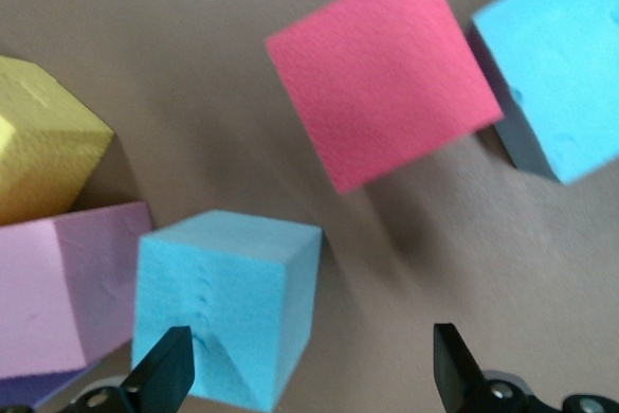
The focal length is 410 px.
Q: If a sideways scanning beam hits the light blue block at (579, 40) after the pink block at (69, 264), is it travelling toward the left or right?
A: right
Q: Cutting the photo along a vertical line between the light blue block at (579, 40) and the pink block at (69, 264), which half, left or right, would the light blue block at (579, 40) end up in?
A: right
